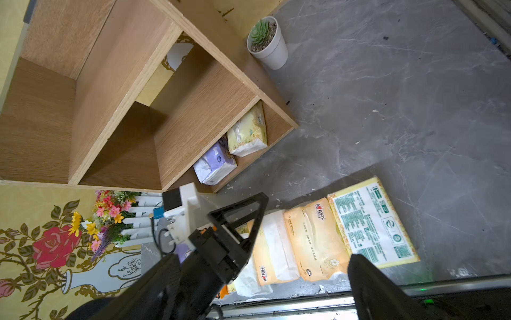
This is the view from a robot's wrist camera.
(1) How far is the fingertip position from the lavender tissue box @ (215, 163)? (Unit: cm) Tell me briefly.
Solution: Around 39.2 centimeters to the lavender tissue box @ (215, 163).
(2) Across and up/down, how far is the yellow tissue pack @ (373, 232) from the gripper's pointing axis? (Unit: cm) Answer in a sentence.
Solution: Aligning the claw with the yellow tissue pack @ (373, 232) in the gripper frame takes 17.6 centimeters right and 13.4 centimeters down.
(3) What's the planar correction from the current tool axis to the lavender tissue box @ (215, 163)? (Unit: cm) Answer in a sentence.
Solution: To center the lavender tissue box @ (215, 163) on the tool axis, the gripper moves 12.1 centimeters left and 12.7 centimeters down.
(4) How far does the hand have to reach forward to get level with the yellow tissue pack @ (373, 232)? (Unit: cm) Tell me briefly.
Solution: 14.6 centimeters.
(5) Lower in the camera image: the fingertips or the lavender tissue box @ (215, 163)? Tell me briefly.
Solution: The fingertips are lower in the camera image.
